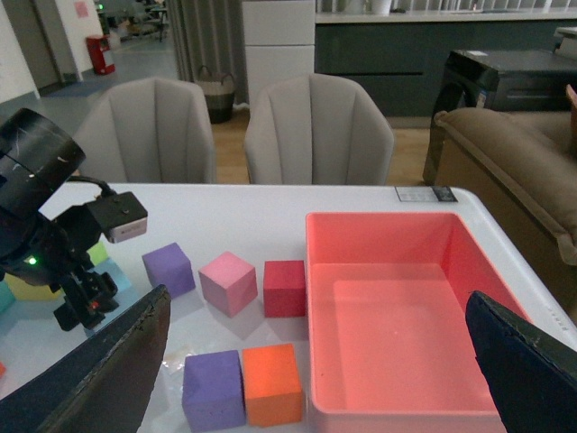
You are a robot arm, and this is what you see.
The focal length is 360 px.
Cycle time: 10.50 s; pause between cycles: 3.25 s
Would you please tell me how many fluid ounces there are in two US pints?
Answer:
32 US fluid ounces
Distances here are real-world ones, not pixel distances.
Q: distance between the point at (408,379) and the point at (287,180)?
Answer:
The distance from the point at (408,379) to the point at (287,180) is 777 mm.
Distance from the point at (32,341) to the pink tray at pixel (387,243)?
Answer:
The actual distance between the pink tray at pixel (387,243) and the point at (32,341) is close to 547 mm.
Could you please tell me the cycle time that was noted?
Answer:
The cycle time is 10.50 s.
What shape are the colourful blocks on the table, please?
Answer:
The blocks are roughly cube-shaped.
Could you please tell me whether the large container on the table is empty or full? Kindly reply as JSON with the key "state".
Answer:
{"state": "empty"}
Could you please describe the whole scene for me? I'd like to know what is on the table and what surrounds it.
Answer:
A white table holds a reddish-pink bin and several colourful blocks, with a black robotic gripper reaching in from the left. Two grey chairs stand behind the table, with cabinets further back and a brown padded seat to the right. Dark parts, probably the camera robot's own gripper, show at the lower edges.
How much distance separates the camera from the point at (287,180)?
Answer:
The picture puts the point at (287,180) at a depth of 1130 mm.
